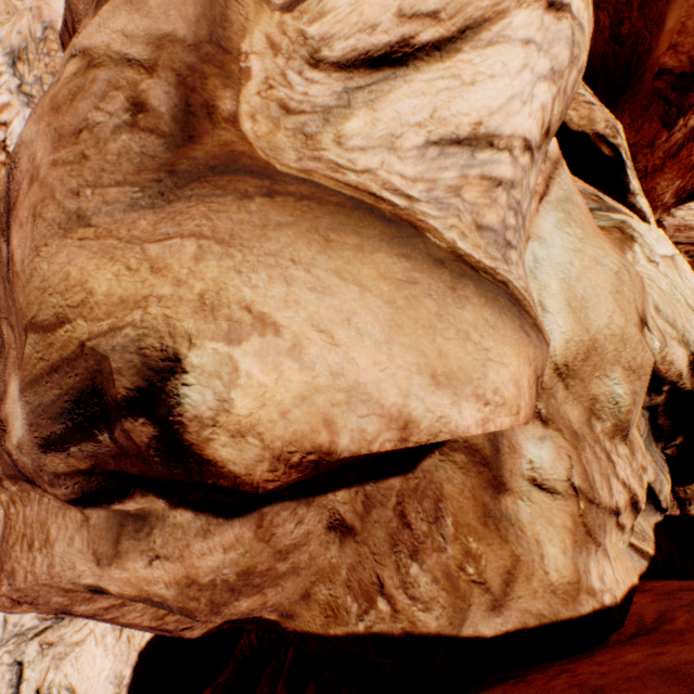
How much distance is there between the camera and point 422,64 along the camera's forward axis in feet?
14.4

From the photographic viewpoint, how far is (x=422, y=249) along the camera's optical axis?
3.54 m

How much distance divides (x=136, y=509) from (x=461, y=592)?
196 inches

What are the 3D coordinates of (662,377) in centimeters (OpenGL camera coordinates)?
(594, -58, -654)

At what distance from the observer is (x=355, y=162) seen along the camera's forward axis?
4250mm

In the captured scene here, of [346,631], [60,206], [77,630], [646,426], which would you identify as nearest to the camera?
[60,206]

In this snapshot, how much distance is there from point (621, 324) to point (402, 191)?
3.82 metres

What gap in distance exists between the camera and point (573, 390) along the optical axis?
16.9 ft

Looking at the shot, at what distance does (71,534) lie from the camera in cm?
550

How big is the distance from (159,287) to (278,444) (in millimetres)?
1795

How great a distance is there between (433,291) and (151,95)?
4393 millimetres

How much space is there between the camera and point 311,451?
9.53ft

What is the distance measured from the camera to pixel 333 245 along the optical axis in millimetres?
3422

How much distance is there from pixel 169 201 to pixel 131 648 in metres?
18.8

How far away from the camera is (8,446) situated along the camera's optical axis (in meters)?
4.92

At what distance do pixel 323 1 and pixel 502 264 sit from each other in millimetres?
4890

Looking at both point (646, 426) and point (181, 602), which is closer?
point (181, 602)

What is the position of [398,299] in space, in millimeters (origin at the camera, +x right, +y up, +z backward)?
(477, 437, -3213)

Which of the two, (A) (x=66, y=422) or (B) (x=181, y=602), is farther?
(B) (x=181, y=602)

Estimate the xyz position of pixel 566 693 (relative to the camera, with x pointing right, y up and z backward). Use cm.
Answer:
(210, -332, -332)

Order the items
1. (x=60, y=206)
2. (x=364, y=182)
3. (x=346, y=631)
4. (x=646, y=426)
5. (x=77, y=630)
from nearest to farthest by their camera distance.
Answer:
(x=364, y=182) < (x=60, y=206) < (x=346, y=631) < (x=646, y=426) < (x=77, y=630)

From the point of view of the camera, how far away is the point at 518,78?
12.9 feet

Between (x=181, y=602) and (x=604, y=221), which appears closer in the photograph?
(x=181, y=602)
